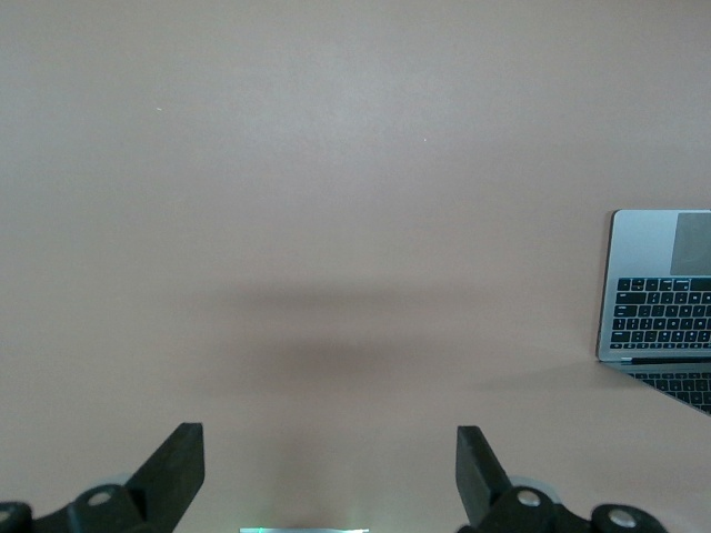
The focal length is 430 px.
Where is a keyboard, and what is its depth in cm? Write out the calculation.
Location: (662, 313)
Endpoints: (659, 279), (659, 349)
Size in pixels = 349 - 279 = 70 px
Real size ≈ 9.9 cm
Depth = focal length * real size / size in pixels = 430 * 9.9 / 70 = 60.8 cm
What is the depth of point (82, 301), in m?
0.567
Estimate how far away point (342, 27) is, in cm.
51.0
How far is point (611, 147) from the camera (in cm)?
54.3
